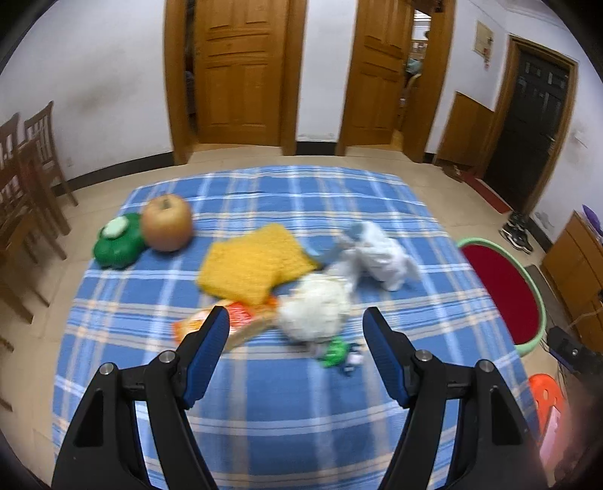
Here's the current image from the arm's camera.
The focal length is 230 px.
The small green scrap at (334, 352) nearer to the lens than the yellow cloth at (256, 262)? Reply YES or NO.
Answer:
YES
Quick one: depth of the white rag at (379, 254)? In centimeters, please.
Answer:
19.4 centimeters
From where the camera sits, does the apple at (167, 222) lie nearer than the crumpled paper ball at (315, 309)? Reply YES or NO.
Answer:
NO
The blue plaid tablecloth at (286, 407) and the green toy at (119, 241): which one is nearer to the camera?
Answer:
The blue plaid tablecloth
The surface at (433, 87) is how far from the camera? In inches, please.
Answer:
57.7 inches
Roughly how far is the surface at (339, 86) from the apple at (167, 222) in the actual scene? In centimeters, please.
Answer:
175.2 centimeters
